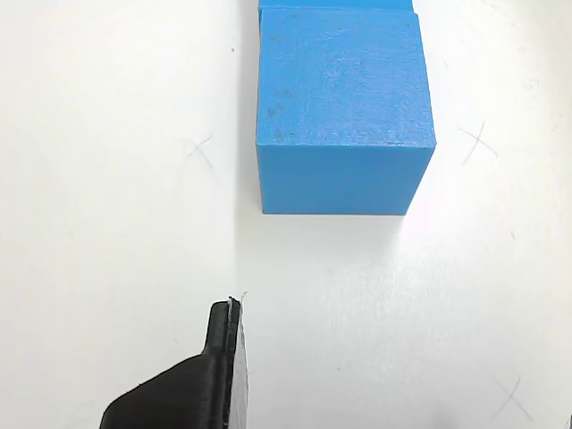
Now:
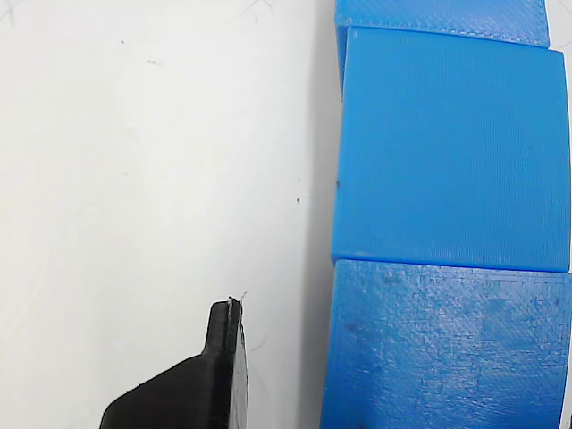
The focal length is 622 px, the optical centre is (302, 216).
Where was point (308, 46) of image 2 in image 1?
out of view
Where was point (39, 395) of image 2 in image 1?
[29, 203]
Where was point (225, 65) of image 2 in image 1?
out of view
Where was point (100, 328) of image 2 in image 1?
[84, 146]
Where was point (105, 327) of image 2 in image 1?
[87, 144]
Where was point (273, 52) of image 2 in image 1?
out of view
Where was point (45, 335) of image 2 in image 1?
[39, 159]
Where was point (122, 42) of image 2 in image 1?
out of view
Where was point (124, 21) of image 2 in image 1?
out of view
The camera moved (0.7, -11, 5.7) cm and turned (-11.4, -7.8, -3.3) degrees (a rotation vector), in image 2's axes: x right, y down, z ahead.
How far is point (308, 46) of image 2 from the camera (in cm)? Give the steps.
Same point in image 1: out of view, so can't triangulate
Depth: about 17.9 cm
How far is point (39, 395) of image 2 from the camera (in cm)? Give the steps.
Same point in image 1: (29, 203)
Lens distortion: too large to triangulate
Depth: about 16.6 cm
